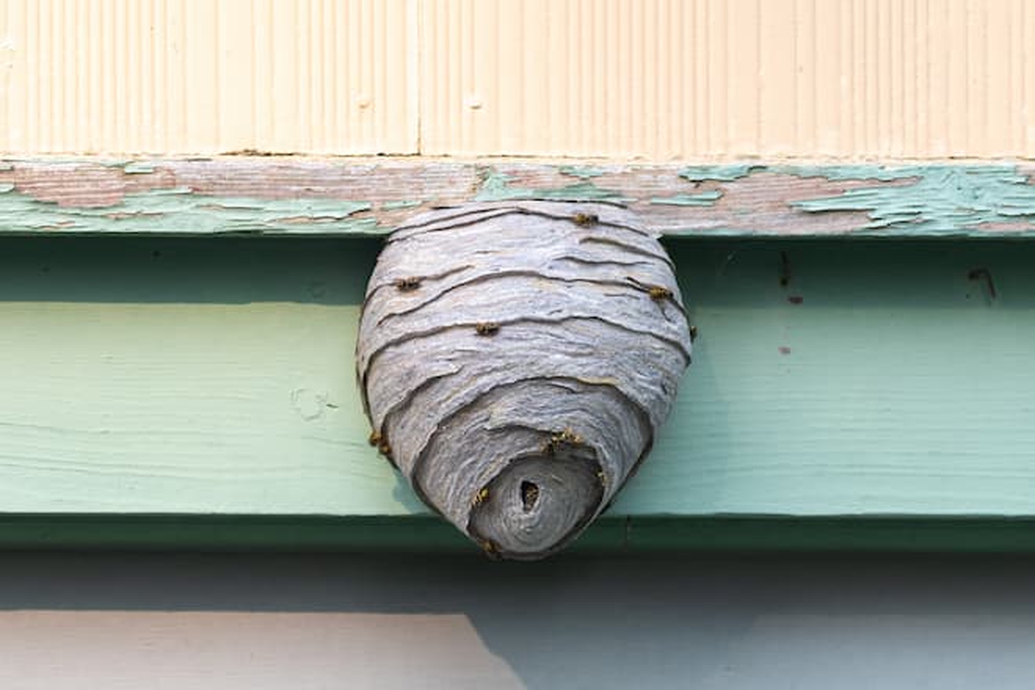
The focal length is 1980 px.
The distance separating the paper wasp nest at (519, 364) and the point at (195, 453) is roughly 19.4 centimeters.
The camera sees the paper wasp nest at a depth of 97.2 centimeters.
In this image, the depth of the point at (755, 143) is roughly 108.5 centimeters.
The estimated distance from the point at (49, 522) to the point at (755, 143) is 43.6 centimeters.
